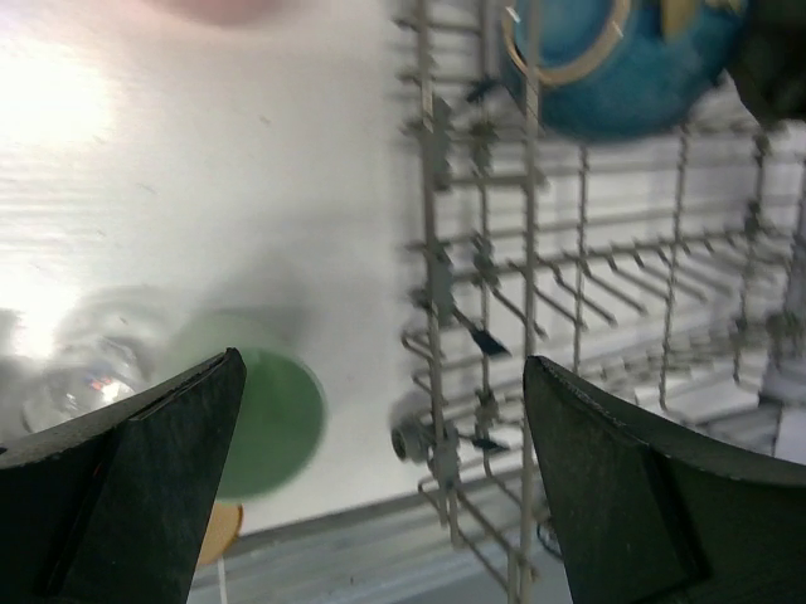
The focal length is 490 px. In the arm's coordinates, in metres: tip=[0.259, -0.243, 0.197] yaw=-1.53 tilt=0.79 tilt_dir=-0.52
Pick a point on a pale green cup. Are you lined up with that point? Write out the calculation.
Pale green cup: pixel (281, 420)
Spot straight below the gripper: (255, 271)
Offset right in the picture ≈ -0.004 m
Offset up in the picture ≈ -0.071 m
Picture right, in the arm's axes = (cos(yaw), sin(yaw)) = (cos(-1.53), sin(-1.53)) = (0.041, -0.999)
Picture up, in the arm's axes = (-sin(yaw), cos(yaw)) = (0.999, 0.041)
Move = offset right * picture right + offset up * picture up = -0.004 * (0.041, -0.999) + (-0.071) * (0.999, 0.041) = (-0.071, 0.001) m
Target = tip + move = (0.259, -0.243) + (-0.071, 0.001) = (0.188, -0.242) m
Length of the move = sqrt((-0.071)^2 + 0.001^2) = 0.071 m
Lined up (within 0.02 m)? 0.071 >= 0.02, so no
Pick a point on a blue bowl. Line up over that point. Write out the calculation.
Blue bowl: pixel (617, 82)
Spot straight below the gripper: (255, 271)
Offset right in the picture ≈ 0.150 m
Offset up in the picture ≈ 0.103 m
Picture right, in the arm's axes = (cos(yaw), sin(yaw)) = (cos(-1.53), sin(-1.53)) = (0.041, -0.999)
Picture up, in the arm's axes = (-sin(yaw), cos(yaw)) = (0.999, 0.041)
Move = offset right * picture right + offset up * picture up = 0.150 * (0.041, -0.999) + 0.103 * (0.999, 0.041) = (0.109, -0.146) m
Target = tip + move = (0.259, -0.243) + (0.109, -0.146) = (0.368, -0.389) m
Length of the move = sqrt(0.109^2 + (-0.146)^2) = 0.182 m
Lined up already (within 0.02 m)? 0.182 >= 0.02, so no
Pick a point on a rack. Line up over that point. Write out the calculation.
Rack: pixel (650, 286)
Spot straight below the gripper: (255, 271)
Offset right in the picture ≈ 0.356 m
Offset up in the picture ≈ -0.037 m
Picture right, in the arm's axes = (cos(yaw), sin(yaw)) = (cos(-1.53), sin(-1.53)) = (0.041, -0.999)
Picture up, in the arm's axes = (-sin(yaw), cos(yaw)) = (0.999, 0.041)
Move = offset right * picture right + offset up * picture up = 0.356 * (0.041, -0.999) + (-0.037) * (0.999, 0.041) = (-0.022, -0.357) m
Target = tip + move = (0.259, -0.243) + (-0.022, -0.357) = (0.237, -0.600) m
Length of the move = sqrt((-0.022)^2 + (-0.357)^2) = 0.358 m
Lined up already (within 0.02 m)? 0.358 >= 0.02, so no
